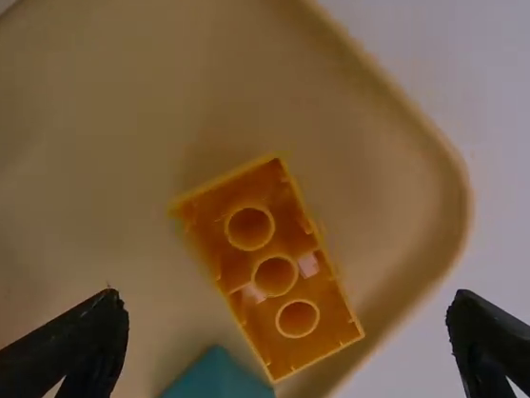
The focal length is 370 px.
(1) What move do the gripper fingers need, in their own frame, to reach the tan tray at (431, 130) in mm? Answer in a sentence.
Solution: I'd say 49 mm to the right, 33 mm up and 46 mm forward.
(2) Across and up/down, how far is the yellow brick at (276, 276) from where the TCP is pointing in mm? Reply in plain English.
Solution: Needs 2 mm to the left and 1 mm up to point at the yellow brick at (276, 276).
(3) which direction should the robot hand go, and how much, to face the teal brick at (215, 383) straight on
Use mm. Answer in a sentence.
Solution: Go 22 mm to the left and 41 mm down.
